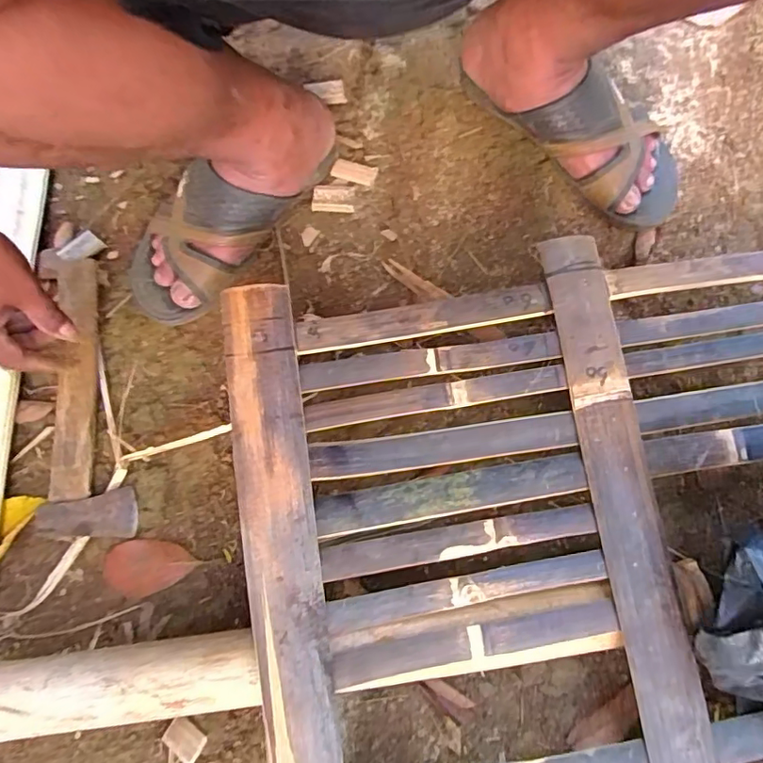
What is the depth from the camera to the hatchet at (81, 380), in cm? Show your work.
Edge pixels: (92, 259), (74, 540)
Real size parallel to the image plane ≈ 27.1 cm
Apparent size = √((92 − 74)² + (540 − 259)²) = 282 px
Focal length ≈ 550 px
Distance = focal length × real size ÷ apparent size = 550 × 27.1 ÷ 282 = 52.9 cm
